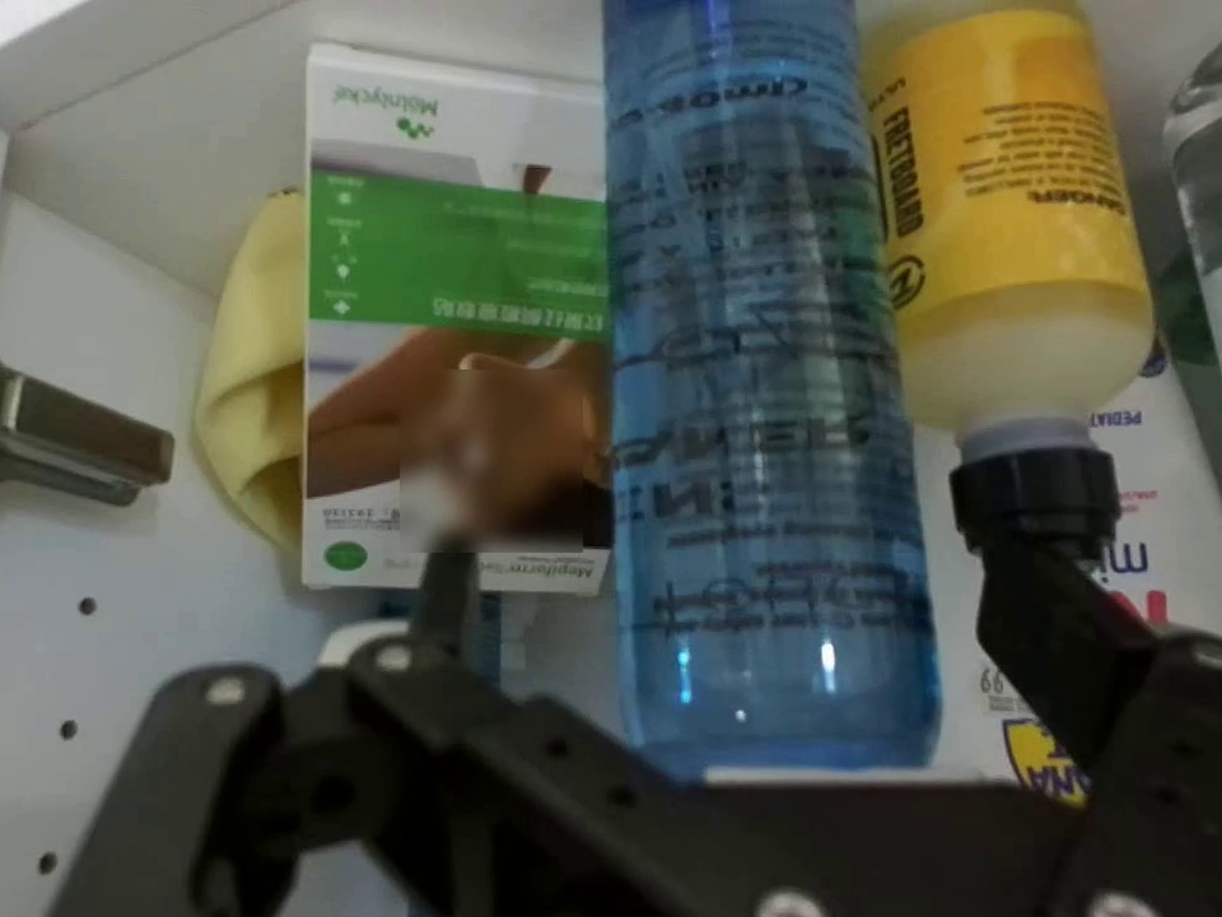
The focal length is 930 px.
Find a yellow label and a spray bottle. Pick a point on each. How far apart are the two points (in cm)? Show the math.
Yellow label: at (1004, 139), depth: about 16.6 cm
Spray bottle: at (769, 381), depth: about 13.5 cm
Difference across the image: about 6.7 cm
Depth difference = 16.6 - 13.5 = 3.1 cm
Total distance = sqrt(difference across the image^2 + depth difference^2) = sqrt(6.7^2 + 3.1^2) = 7.4 cm
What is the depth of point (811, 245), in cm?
14.2
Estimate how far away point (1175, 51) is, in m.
0.200
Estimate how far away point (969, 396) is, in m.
0.171
